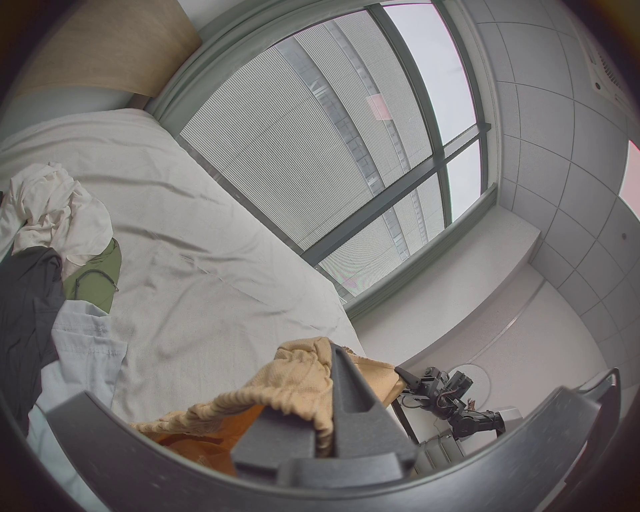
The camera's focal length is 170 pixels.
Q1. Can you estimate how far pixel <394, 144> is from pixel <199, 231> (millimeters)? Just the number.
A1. 1523

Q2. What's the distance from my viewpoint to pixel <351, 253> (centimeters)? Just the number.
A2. 167.1

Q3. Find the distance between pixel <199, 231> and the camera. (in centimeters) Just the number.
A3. 51.0

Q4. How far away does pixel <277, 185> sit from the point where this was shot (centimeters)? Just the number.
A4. 116.3

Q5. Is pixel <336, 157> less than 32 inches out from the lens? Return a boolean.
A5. false

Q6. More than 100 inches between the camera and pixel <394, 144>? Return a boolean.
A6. false

